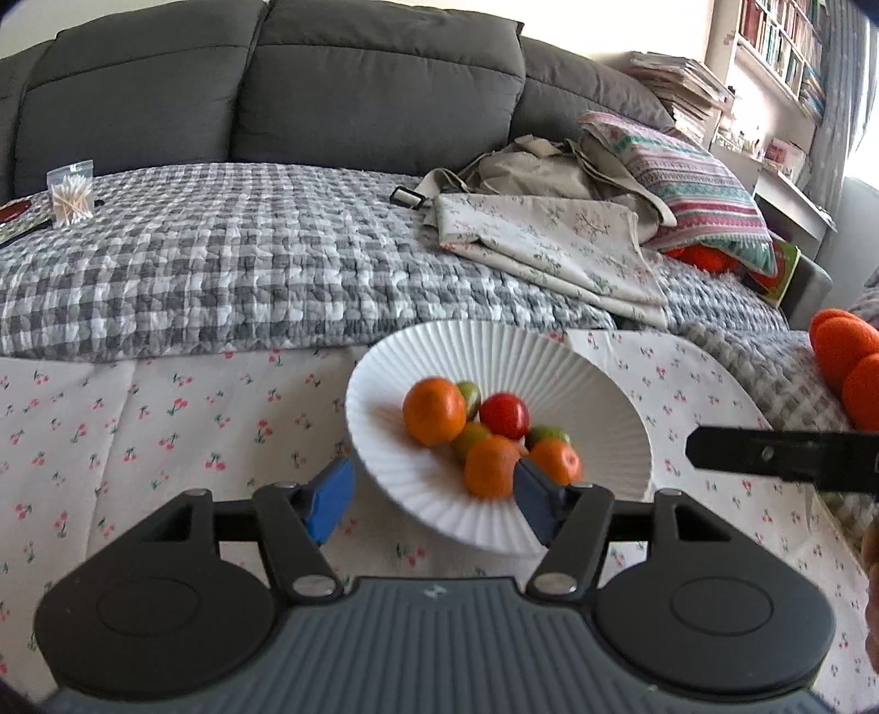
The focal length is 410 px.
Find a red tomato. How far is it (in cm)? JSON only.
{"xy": [505, 415], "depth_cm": 27.6}
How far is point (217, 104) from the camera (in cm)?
59.8
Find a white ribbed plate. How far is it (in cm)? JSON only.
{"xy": [566, 392], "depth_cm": 32.0}
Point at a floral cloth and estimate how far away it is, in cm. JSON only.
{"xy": [578, 249], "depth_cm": 52.4}
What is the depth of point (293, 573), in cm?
6.2
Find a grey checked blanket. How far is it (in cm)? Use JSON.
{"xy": [196, 258], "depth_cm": 31.3}
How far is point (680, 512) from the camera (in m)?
0.08
